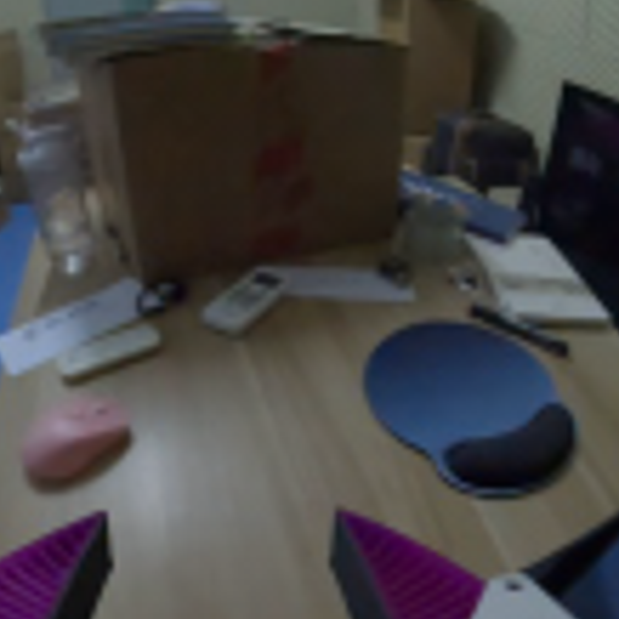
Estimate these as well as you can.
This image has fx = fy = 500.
[request] Point to the large cardboard box. Not visible? Then just say "n/a".
[reply] (252,144)
[request] Locate the wooden table and estimate the distance from the camera (centimetres). Not visible? Then just say "n/a".
[reply] (229,462), 41.6 centimetres
[request] Give me the depth of the pinkish mouse. Reply in plain English. Not visible? Then just say "n/a".
[reply] The pinkish mouse is at a depth of 38.9 centimetres.
[request] Give the pixel coordinates of a dark monitor. Not visible? Then just say "n/a".
[reply] (616,195)
